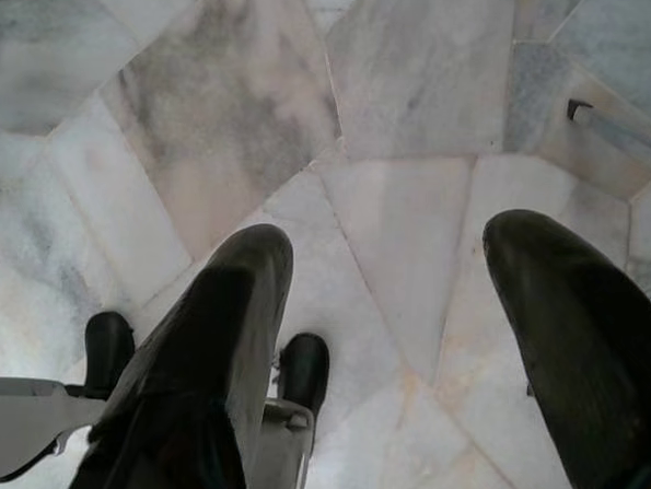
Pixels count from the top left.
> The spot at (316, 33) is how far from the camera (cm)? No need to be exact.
66 cm
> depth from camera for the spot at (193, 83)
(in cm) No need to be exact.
67 cm
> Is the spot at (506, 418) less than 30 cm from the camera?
nope
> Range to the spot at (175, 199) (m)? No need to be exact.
0.67 m
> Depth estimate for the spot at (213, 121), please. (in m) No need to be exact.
0.67 m
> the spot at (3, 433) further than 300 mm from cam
yep
